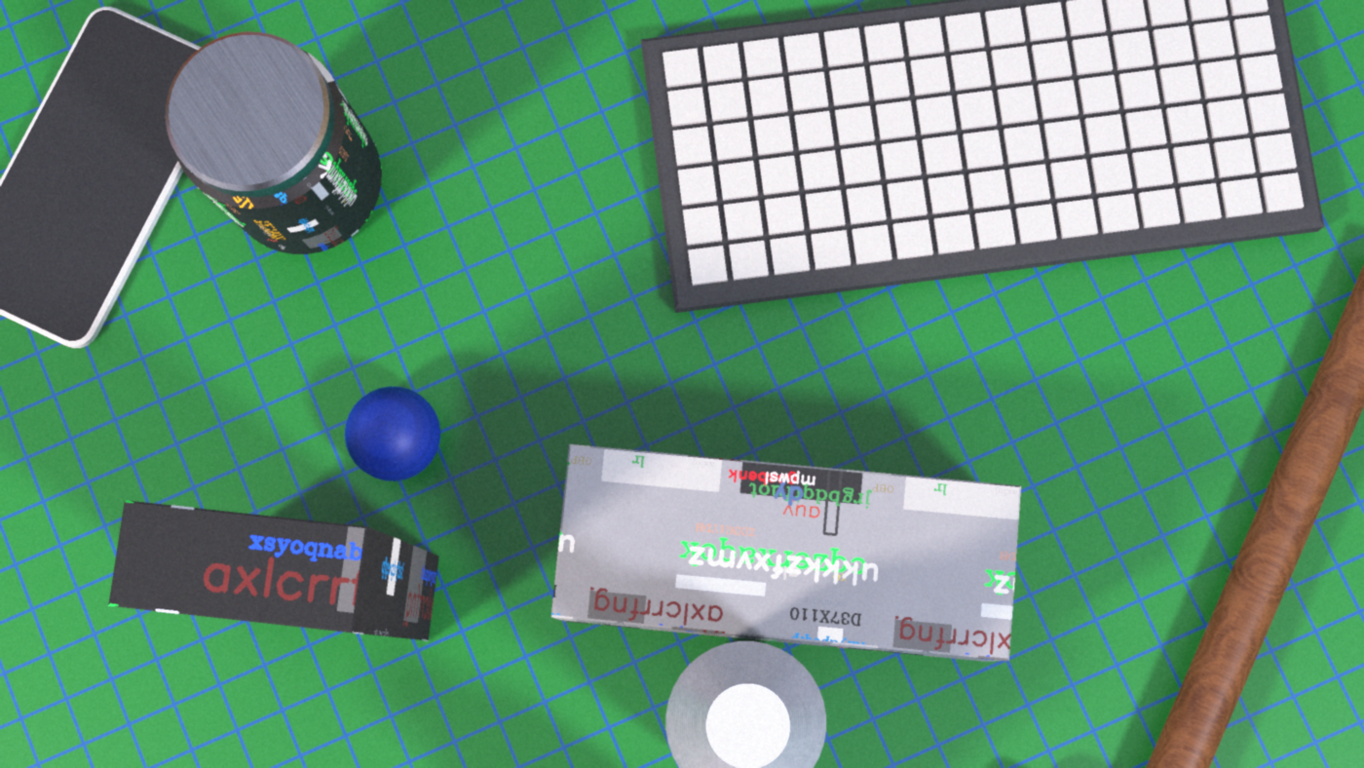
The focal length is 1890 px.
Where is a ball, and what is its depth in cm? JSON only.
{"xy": [392, 434], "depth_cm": 83.3}
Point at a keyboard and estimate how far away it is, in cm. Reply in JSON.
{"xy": [971, 141], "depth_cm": 87.4}
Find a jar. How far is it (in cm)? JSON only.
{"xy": [273, 142], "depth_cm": 77.9}
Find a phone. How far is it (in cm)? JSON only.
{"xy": [90, 178], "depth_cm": 88.9}
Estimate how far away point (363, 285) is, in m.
0.887
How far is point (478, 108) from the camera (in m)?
0.899
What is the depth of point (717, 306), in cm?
87.7
